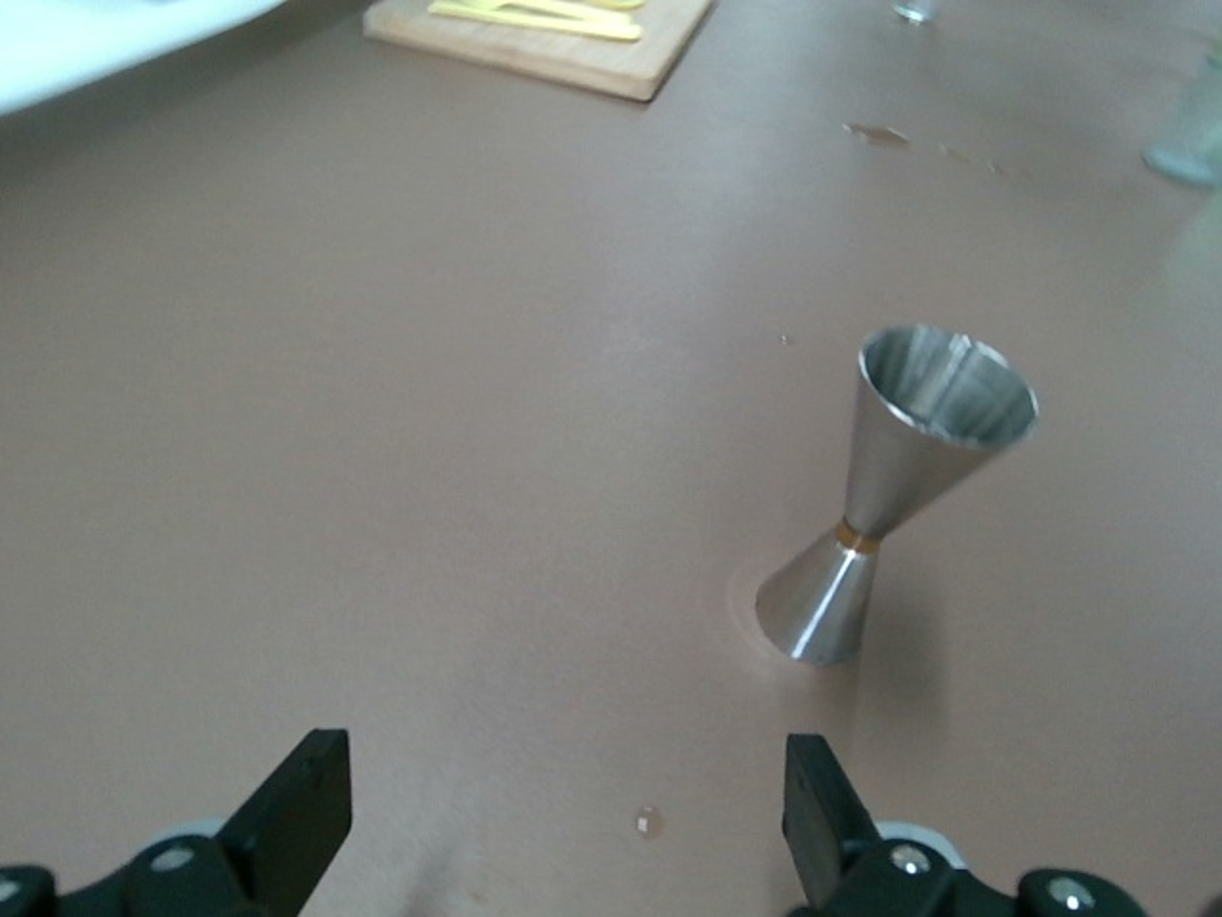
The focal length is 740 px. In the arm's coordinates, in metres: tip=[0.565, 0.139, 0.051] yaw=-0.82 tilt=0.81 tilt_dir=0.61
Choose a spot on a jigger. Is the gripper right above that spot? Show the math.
Jigger: at (900, 493)
Spot straight below the gripper: (553, 825)
Offset right in the picture ≈ 0.088 m
Offset up in the picture ≈ 0.067 m
Picture right, in the arm's axes = (cos(yaw), sin(yaw)) = (cos(-0.82), sin(-0.82)) = (0.682, -0.731)
Picture up, in the arm's axes = (-sin(yaw), cos(yaw)) = (0.731, 0.682)
Move = offset right × picture right + offset up × picture up = 0.088 × (0.682, -0.731) + 0.067 × (0.731, 0.682) = (0.109, -0.019) m
New position = tip + move = (0.565, 0.139) + (0.109, -0.019) = (0.674, 0.120) m
Length of the move = √(0.109² + (-0.019)²) = 0.111 m
Lined up (within 0.02 m)? 0.111 ≥ 0.02, so no
